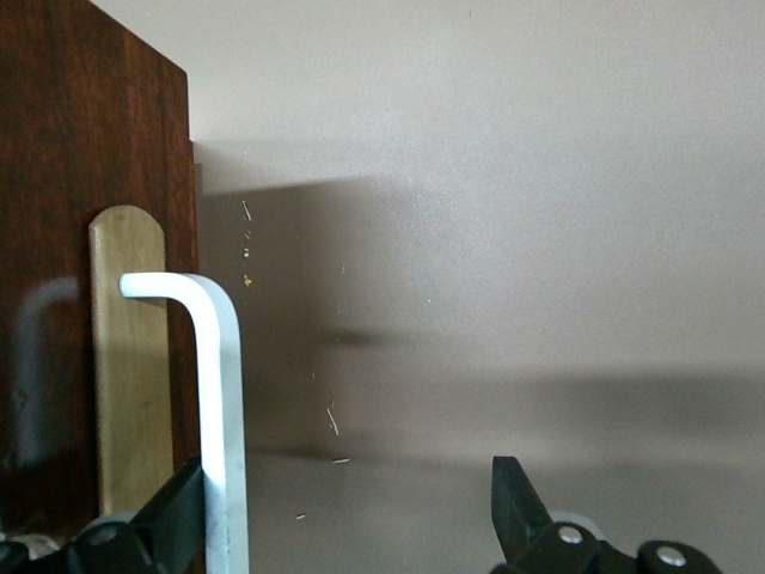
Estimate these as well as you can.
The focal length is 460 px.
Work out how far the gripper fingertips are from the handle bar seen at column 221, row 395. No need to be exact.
6 cm
